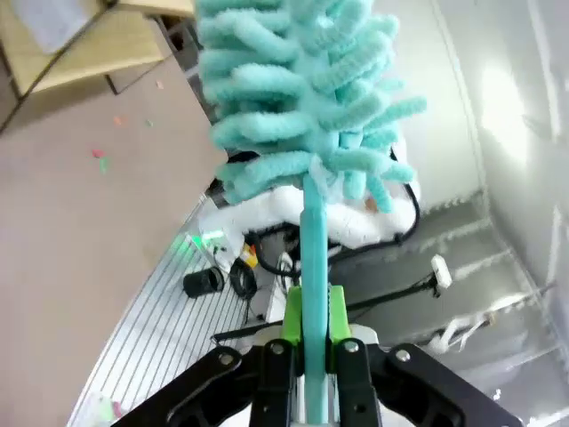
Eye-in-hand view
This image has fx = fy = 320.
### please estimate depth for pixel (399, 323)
about 291.2 cm

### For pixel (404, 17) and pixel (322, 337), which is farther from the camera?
pixel (404, 17)

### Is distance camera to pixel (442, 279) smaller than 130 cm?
yes

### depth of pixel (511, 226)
about 298.4 cm

